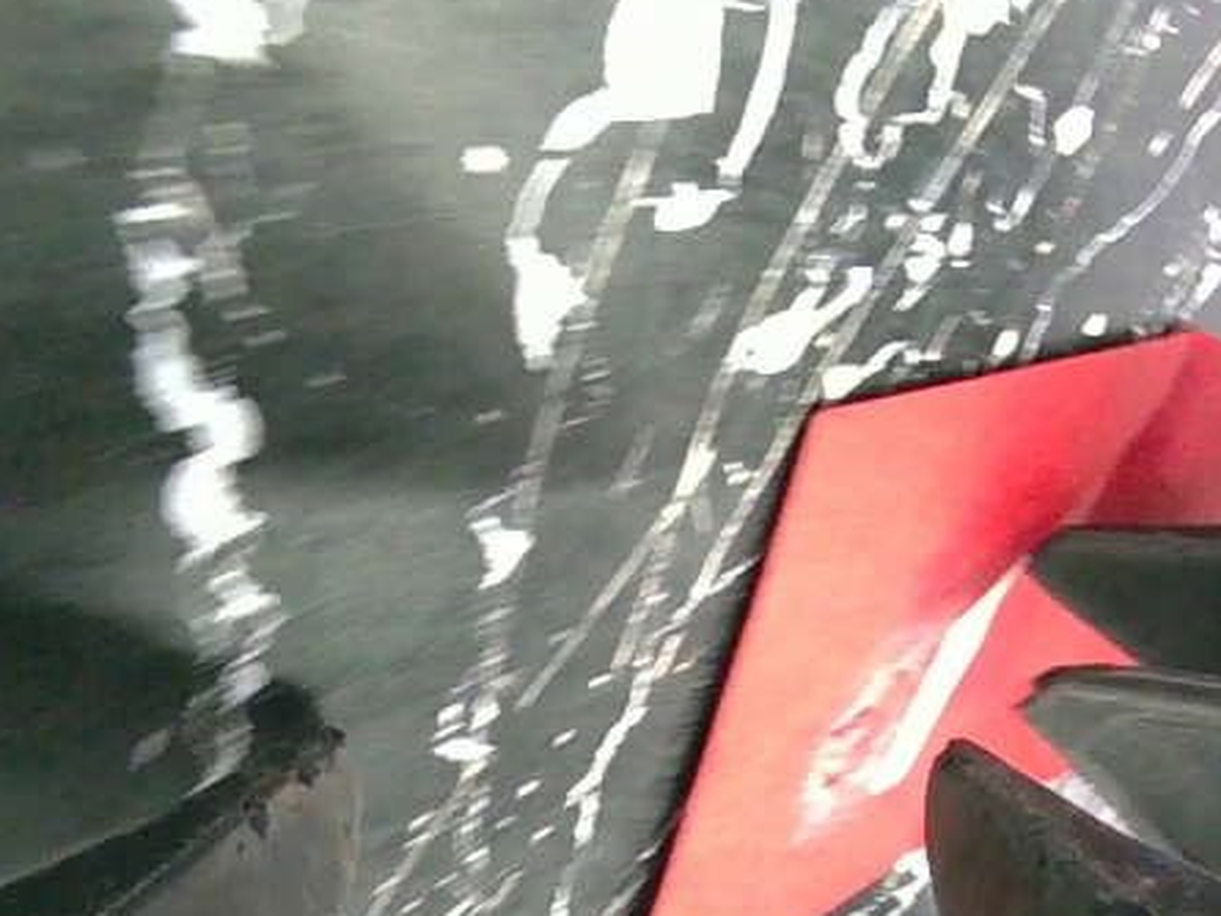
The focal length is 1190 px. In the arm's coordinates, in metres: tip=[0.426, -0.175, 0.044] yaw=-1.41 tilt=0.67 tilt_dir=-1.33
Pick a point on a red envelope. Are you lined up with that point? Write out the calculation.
Red envelope: pixel (906, 631)
Spot straight below the gripper: (523, 631)
Offset right in the image ≈ 0.081 m
Offset up in the image ≈ -0.051 m
Image right, in the arm's axes = (cos(yaw), sin(yaw)) = (cos(-1.41), sin(-1.41)) = (0.160, -0.987)
Image up, in the arm's axes = (-sin(yaw), cos(yaw)) = (0.987, 0.160)
Move = offset right * image right + offset up * image up = 0.081 * (0.160, -0.987) + (-0.051) * (0.987, 0.160) = (-0.037, -0.088) m
New position = tip + move = (0.426, -0.175) + (-0.037, -0.088) = (0.389, -0.263) m
Distance to move = sqrt((-0.037)^2 + (-0.088)^2) = 0.095 m
Lined up (within 0.02 m)? 0.095 >= 0.02, so no
